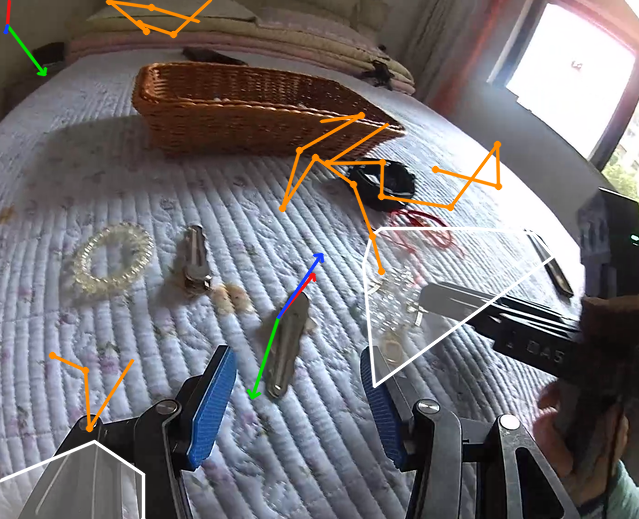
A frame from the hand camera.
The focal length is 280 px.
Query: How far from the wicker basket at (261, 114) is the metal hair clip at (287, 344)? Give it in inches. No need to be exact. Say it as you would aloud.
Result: seven inches
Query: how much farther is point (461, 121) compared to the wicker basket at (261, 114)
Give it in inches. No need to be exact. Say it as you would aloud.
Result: sixty inches
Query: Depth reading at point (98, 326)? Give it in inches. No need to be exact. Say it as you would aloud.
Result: four inches
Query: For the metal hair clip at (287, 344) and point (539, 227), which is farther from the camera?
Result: point (539, 227)
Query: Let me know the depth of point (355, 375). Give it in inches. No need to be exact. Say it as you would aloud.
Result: six inches
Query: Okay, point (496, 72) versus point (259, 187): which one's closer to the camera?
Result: point (259, 187)
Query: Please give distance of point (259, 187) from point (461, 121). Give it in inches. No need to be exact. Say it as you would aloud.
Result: eighty-three inches
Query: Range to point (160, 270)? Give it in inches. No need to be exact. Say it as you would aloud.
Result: six inches
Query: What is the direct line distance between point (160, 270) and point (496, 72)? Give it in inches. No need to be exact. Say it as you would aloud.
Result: ninety-three inches
